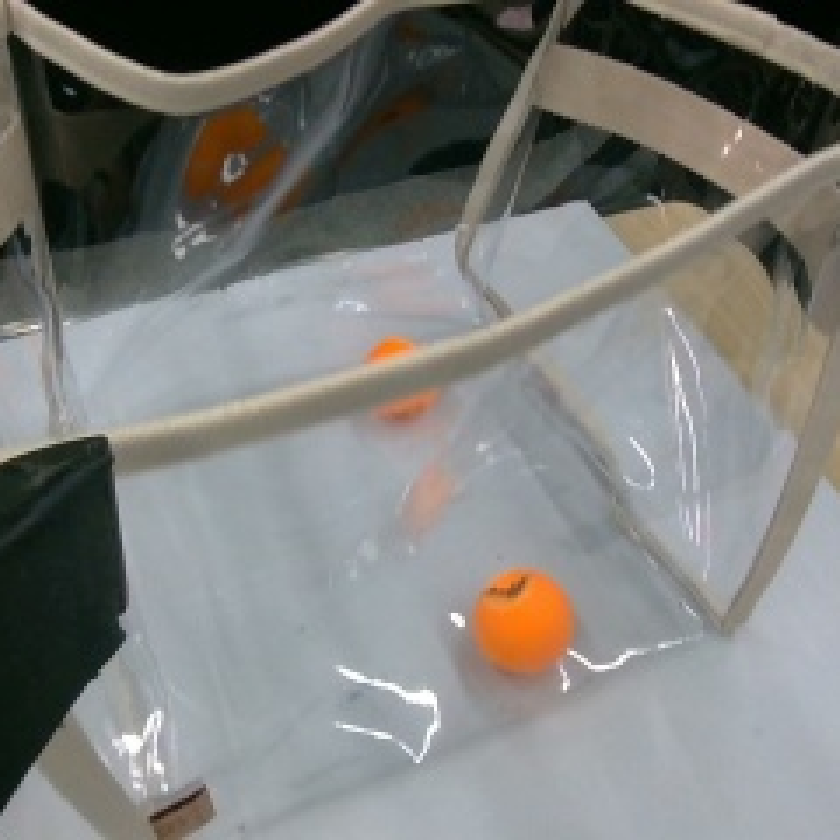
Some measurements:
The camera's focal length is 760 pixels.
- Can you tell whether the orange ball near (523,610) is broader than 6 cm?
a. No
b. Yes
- a
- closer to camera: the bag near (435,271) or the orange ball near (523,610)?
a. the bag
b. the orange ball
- b
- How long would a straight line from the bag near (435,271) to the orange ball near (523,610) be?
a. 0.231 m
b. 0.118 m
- a
